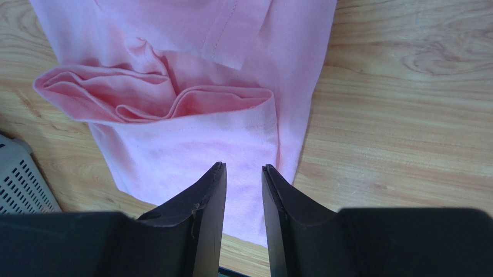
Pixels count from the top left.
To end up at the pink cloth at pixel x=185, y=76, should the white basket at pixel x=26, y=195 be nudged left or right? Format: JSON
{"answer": "right"}
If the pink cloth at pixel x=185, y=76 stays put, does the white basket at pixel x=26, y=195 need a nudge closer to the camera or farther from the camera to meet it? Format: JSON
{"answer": "closer"}
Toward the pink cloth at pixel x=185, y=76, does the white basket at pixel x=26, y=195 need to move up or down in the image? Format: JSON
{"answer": "up"}
